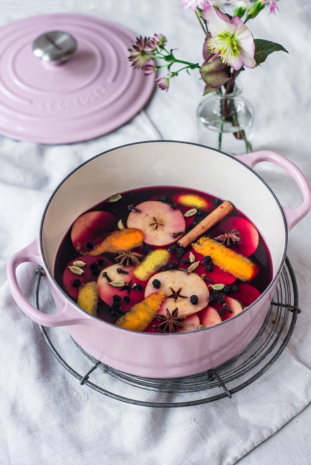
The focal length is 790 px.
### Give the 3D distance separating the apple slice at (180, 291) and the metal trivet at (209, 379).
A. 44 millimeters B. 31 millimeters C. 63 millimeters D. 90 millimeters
D

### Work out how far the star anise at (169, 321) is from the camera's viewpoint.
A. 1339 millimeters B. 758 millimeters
B

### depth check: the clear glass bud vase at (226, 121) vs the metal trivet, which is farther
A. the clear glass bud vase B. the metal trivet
A

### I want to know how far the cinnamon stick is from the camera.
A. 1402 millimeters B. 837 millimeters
B

